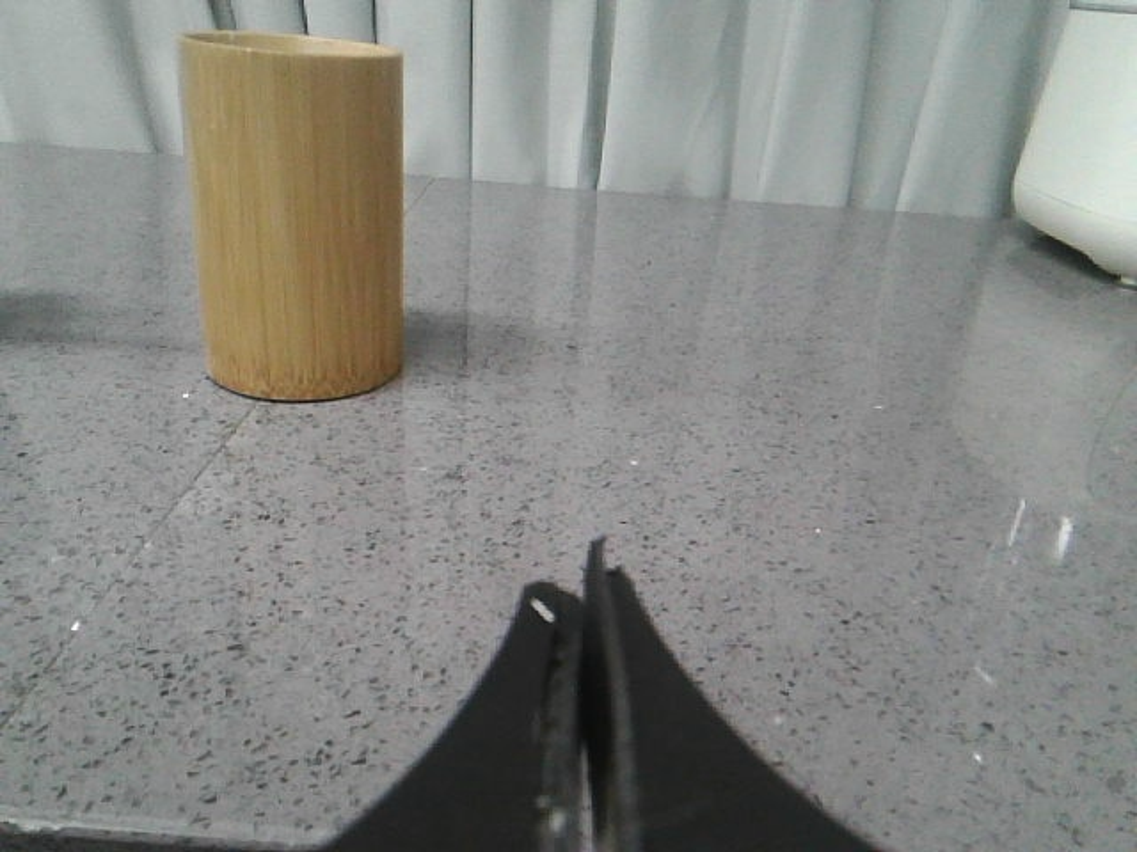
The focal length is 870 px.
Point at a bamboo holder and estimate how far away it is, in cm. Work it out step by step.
Pixel: (294, 213)
Edges: (192, 214), (404, 214)
Apparent span = 404 - 192 = 212 px
Physical span ~ 7.8 cm
Depth = focal length * physical span / apparent span = 870 * 7.8 / 212 = 32.0 cm
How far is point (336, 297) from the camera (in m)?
0.34
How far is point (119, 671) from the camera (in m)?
0.21
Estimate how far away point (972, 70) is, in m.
0.69
